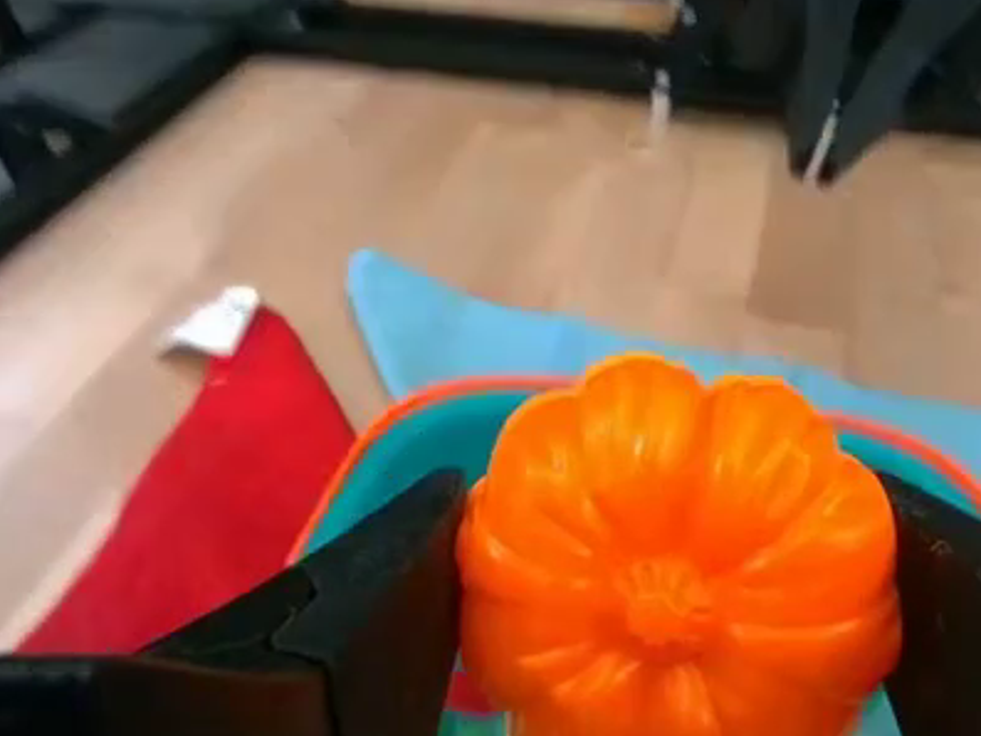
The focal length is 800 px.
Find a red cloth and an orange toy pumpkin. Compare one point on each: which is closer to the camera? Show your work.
Red cloth: at (216, 514), depth ~ 30.3 cm
Orange toy pumpkin: at (680, 626), depth ~ 8.2 cm
Comparison: 8.2 < 30.3
Closer to the camera: orange toy pumpkin
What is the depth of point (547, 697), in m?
0.085
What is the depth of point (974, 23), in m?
0.221
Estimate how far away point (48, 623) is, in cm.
27.0
